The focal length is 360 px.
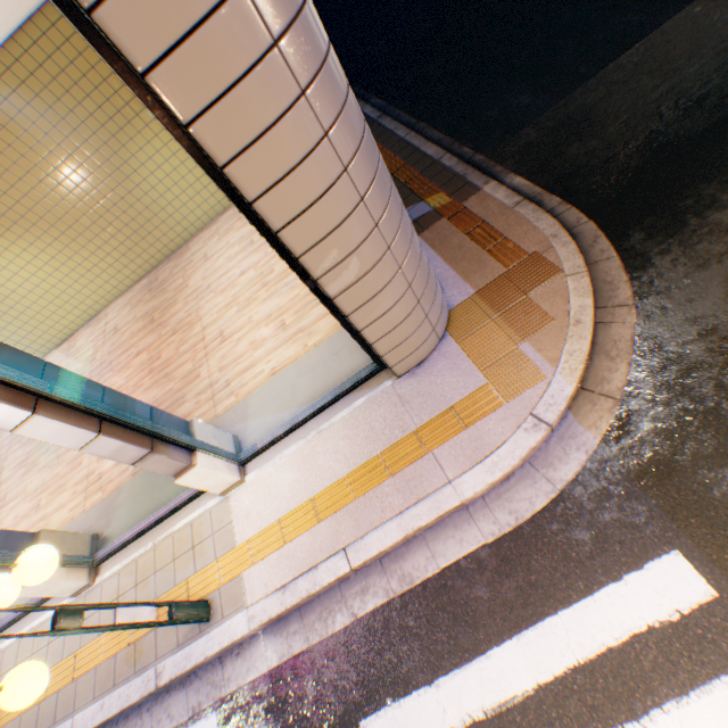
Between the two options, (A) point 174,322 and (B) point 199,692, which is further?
(A) point 174,322

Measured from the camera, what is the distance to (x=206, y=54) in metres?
1.94

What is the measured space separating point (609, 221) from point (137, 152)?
931 cm

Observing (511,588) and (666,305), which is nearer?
(511,588)

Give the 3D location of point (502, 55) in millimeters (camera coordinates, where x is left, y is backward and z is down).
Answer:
(-2883, -7594, -6443)

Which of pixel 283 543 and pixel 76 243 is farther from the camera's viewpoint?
pixel 76 243

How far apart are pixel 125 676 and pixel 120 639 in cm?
44

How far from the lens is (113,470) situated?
21.4 ft

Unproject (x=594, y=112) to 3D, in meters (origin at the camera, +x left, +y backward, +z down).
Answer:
(-3.57, -5.65, -3.91)

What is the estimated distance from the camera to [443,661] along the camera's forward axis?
10.8 ft

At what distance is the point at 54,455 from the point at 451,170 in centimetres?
974

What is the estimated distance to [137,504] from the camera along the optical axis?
19.1ft

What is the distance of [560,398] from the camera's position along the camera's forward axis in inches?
145

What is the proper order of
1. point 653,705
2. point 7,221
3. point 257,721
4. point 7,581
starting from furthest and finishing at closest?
point 7,221
point 257,721
point 7,581
point 653,705

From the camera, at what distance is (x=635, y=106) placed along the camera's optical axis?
5.34 m

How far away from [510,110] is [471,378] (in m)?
5.49

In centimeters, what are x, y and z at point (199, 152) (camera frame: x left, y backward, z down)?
(111, -245, -142)

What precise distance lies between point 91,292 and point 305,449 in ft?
28.5

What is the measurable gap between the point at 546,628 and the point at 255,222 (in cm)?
415

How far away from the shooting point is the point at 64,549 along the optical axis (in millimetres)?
5309

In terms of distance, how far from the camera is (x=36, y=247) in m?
8.58

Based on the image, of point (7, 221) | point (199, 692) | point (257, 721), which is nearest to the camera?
point (257, 721)

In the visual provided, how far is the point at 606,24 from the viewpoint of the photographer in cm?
652
